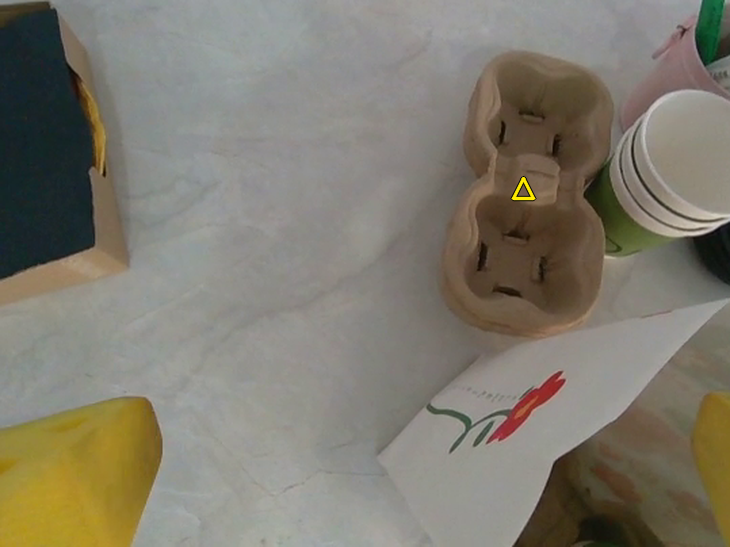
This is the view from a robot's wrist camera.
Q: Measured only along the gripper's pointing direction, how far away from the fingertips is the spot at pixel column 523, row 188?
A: about 28 centimeters
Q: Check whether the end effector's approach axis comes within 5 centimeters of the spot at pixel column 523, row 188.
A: no
